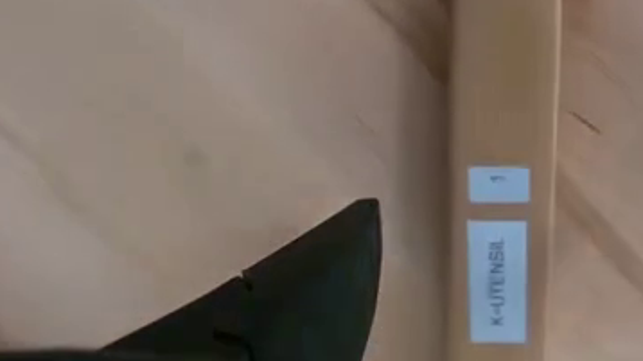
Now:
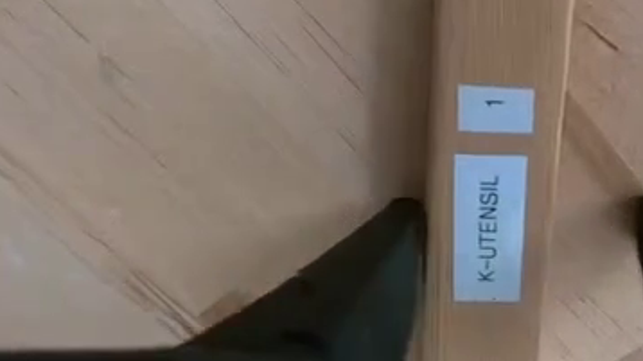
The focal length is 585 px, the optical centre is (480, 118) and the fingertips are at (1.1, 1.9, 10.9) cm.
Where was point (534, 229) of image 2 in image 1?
[536, 280]
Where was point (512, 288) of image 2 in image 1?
[519, 330]
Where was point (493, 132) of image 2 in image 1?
[497, 202]
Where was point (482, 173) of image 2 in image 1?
[490, 235]
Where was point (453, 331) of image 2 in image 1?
out of view
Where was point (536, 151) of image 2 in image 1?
[533, 217]
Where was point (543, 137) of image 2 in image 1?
[539, 204]
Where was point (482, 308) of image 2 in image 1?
[494, 347]
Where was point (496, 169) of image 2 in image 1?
[501, 232]
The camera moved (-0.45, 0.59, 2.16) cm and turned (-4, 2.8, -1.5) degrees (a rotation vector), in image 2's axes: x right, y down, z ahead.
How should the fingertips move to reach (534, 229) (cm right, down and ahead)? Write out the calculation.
Same point in image 1: (536, 280)
Lens distortion: small
Corrected for the turn = (536, 280) rotated by (4, -2.8, 1.5) degrees = (503, 237)
Parallax in x = 503 - 534 = -31 px
Pixels from centre = 503 - 480 = 23 px
Depth = (focal length * move right - pixels from centre * move ahead) / parallax = (585 * (-0.45) - 23 * 2.16) / (-31) = (-263.25 - 49.68) / (-31) = -312.93 / (-31) = 10.1 cm
Right of the camera = (x - centre x) * depth / focal length = (534 - 480) * 10.1 / 585 = 0.9 cm
Down from the camera = (y - centre y) * depth / focal length = (229 - 118) * 10.1 / 585 = 1.9 cm
Offset = (right, down, depth) - fingertips = (0.9, 1.9, 10.1) - (1.1, 1.9, 10.9) = (-0.2, 0.0, -0.8) cm
Is that point where the fingertips would close? yes
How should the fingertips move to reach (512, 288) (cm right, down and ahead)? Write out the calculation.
Same point in image 1: (519, 330)
Lens distortion: small
Corrected for the turn = (519, 330) rotated by (4, -2.8, 1.5) degrees = (485, 285)
Parallax in x = 485 - 512 = -27 px
Pixels from centre = 485 - 480 = 5 px
Depth = (focal length * move right - pixels from centre * move ahead) / parallax = (585 * (-0.45) - 5 * 2.16) / (-27) = (-263.25 - 10.8) / (-27) = -274.05 / (-27) = 10.2 cm
Right of the camera = (x - centre x) * depth / focal length = (512 - 480) * 10.2 / 585 = 0.6 cm
Down from the camera = (y - centre y) * depth / focal length = (288 - 118) * 10.2 / 585 = 3.0 cm
Offset = (right, down, depth) - fingertips = (0.6, 3.0, 10.2) - (1.1, 1.9, 10.9) = (-0.5, 1.1, -0.7) cm
Is that point where the fingertips would close? yes
